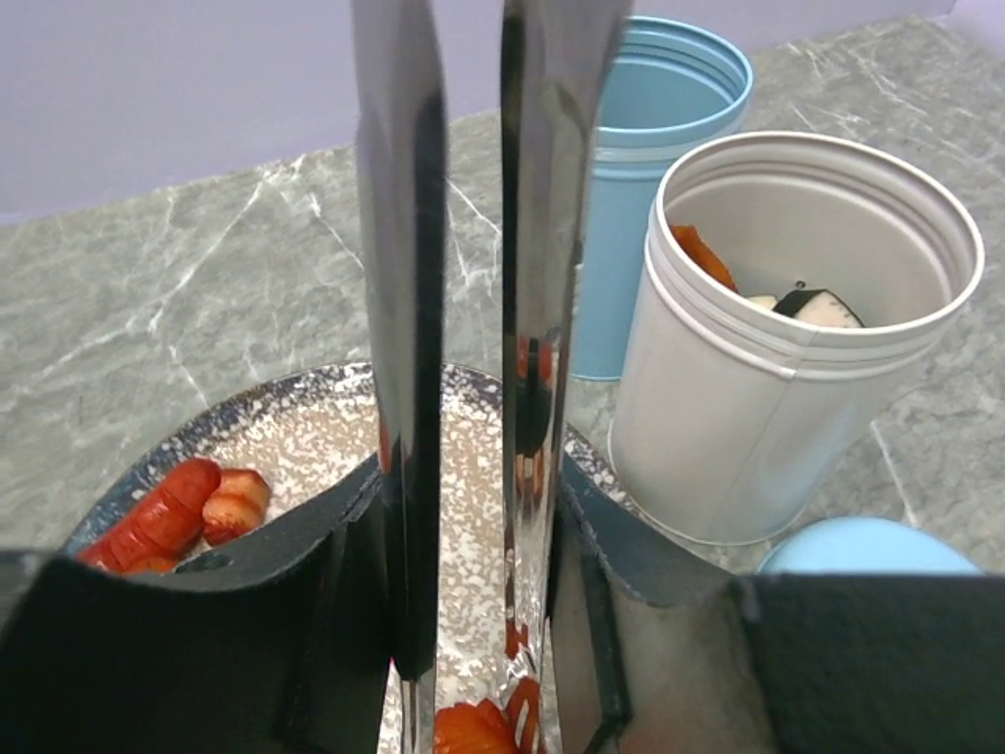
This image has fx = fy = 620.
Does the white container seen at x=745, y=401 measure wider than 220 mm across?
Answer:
nope
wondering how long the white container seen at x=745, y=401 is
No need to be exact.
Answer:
around 176 mm
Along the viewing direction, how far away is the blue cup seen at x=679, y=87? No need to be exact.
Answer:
around 308 mm
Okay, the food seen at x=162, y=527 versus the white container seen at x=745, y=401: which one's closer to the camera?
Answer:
the white container
